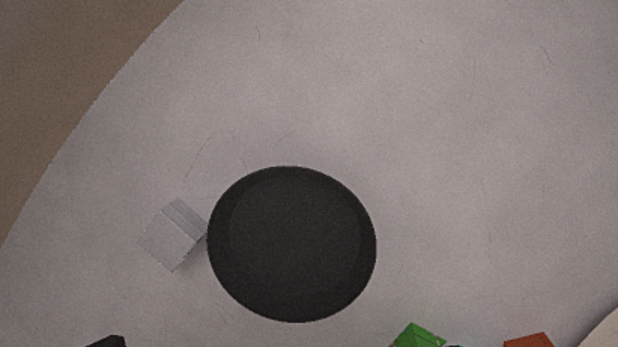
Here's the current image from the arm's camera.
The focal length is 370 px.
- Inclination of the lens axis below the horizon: 77°
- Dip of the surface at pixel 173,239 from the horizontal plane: 0°
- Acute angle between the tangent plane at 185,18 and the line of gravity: 90°
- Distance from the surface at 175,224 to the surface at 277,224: 8cm
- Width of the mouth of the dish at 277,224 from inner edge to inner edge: 12cm
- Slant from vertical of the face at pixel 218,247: 22°
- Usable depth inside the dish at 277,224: 2cm
